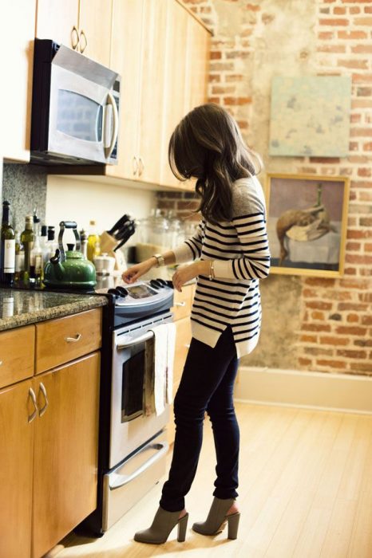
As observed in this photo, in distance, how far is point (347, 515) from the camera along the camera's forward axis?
2969mm

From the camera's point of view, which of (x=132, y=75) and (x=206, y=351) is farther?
(x=132, y=75)

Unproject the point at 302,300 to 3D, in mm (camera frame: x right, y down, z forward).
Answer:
(750, 141, 4672)

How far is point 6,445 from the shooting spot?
196 cm

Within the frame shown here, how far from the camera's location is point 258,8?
4582 millimetres

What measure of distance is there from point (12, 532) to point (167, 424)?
135 cm

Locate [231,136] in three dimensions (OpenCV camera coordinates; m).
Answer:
(0.15, -0.45, 2.31)

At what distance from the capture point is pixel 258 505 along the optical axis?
301cm

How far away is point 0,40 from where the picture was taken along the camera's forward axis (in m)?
2.32

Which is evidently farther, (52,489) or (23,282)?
(23,282)

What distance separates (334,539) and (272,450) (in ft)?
3.40

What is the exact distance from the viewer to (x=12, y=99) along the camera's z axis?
2426 millimetres

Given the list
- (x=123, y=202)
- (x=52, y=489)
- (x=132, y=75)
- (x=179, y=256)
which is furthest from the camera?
(x=123, y=202)

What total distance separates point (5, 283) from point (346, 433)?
90.5 inches

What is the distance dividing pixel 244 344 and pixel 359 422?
226 centimetres

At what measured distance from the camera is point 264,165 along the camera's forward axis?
4.66 m

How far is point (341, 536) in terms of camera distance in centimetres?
275

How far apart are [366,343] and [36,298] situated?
8.99 ft

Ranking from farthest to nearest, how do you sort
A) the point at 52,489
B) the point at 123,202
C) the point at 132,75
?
the point at 123,202, the point at 132,75, the point at 52,489

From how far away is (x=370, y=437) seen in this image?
4105 mm

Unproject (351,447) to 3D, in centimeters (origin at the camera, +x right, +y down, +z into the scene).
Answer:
(89, 90, 389)

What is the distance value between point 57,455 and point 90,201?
188 cm

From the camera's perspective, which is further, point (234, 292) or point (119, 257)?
point (119, 257)
